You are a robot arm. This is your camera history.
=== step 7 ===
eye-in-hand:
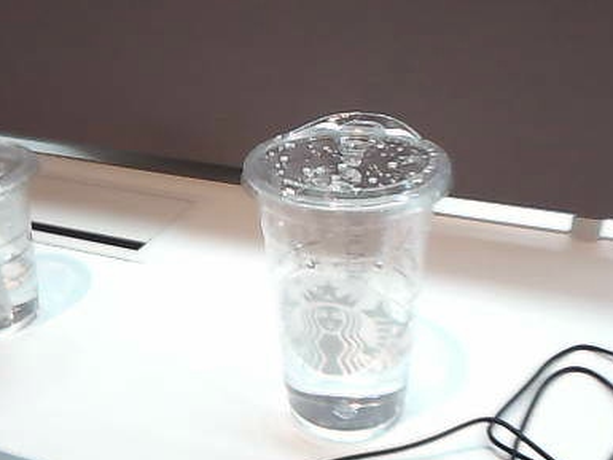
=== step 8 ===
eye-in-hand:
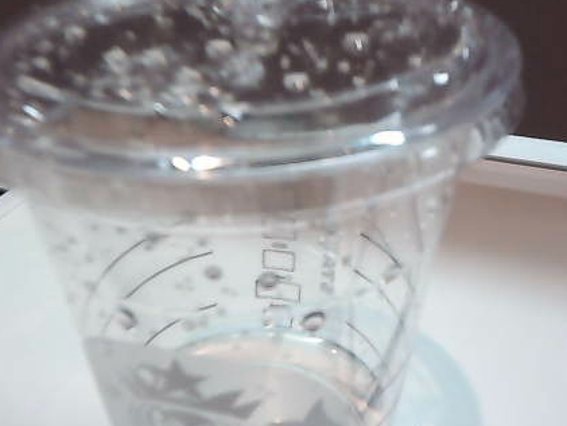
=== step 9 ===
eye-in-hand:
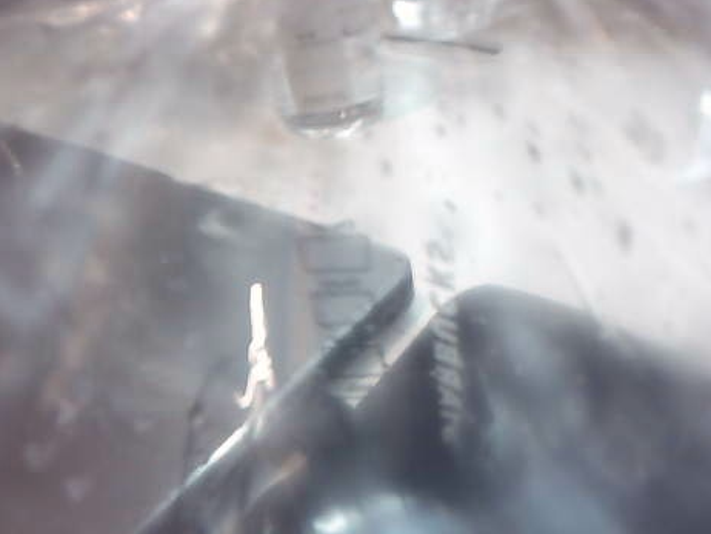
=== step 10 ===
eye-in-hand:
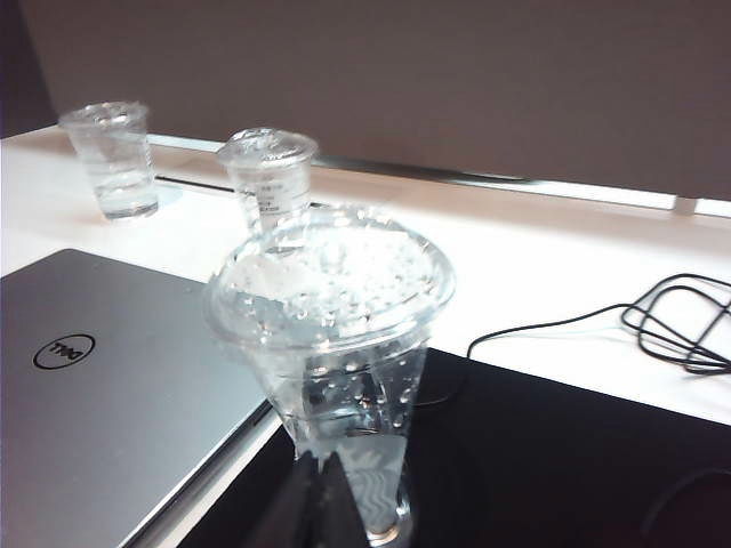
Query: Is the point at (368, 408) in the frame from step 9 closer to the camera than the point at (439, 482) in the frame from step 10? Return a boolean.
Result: true
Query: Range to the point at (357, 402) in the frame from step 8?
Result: approximately 21.9 cm
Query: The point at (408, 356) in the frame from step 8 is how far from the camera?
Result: approximately 23.8 cm
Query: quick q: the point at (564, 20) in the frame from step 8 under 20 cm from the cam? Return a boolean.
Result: false
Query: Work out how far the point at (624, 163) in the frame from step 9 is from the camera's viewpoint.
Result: approximately 29.5 cm
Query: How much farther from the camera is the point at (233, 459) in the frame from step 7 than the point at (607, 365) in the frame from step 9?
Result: 15.4 cm
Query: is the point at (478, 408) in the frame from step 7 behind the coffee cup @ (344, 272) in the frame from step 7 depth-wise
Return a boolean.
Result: true
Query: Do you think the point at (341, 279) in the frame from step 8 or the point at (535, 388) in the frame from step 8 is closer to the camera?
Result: the point at (535, 388) in the frame from step 8
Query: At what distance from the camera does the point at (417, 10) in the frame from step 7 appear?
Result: approximately 51.7 cm
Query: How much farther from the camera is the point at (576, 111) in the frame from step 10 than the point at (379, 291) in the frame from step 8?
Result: 28.9 cm
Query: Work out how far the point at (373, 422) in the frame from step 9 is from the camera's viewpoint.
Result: approximately 19.8 cm
